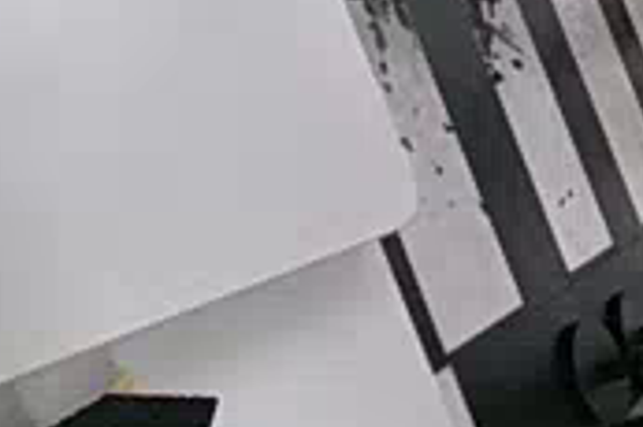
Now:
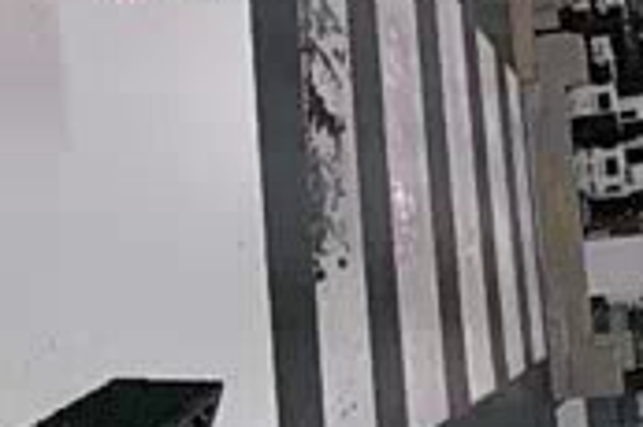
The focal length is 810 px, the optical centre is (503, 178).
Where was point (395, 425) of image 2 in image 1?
[620, 208]
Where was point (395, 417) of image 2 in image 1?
[618, 201]
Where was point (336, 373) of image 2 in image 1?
[542, 164]
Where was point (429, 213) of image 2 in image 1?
[597, 7]
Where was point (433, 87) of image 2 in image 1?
out of view
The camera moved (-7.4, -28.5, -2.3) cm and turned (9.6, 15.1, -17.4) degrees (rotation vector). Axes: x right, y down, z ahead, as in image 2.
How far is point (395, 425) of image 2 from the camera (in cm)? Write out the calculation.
In image 1: (620, 208)
Lens distortion: small
With the camera's turn undone = (620, 208) rotated by (-9.6, -15.1, 17.4) degrees = (373, 346)
Shift in y = 346 − 425 = -79 px
Pixels from centre = 346 − 178 = 168 px
Depth = (focal length × move down − pixels from centre × move ahead) / shift = (810 × (-28.5) − 168 × (-2.3)) / (-79) = (-23085 − (-386.4)) / (-79) = -22698.6 / (-79) = 287.3 cm
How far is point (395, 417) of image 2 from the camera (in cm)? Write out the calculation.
In image 1: (618, 201)
Lens distortion: small
With the camera's turn undone = (618, 201) rotated by (-9.6, -15.1, 17.4) degrees = (373, 339)
Shift in y = 339 − 417 = -78 px
Pixels from centre = 339 − 178 = 161 px
Depth = (focal length × move down − pixels from centre × move ahead) / shift = (810 × (-28.5) − 161 × (-2.3)) / (-78) = (-23085 − (-370.3)) / (-78) = -22714.7 / (-78) = 291.2 cm
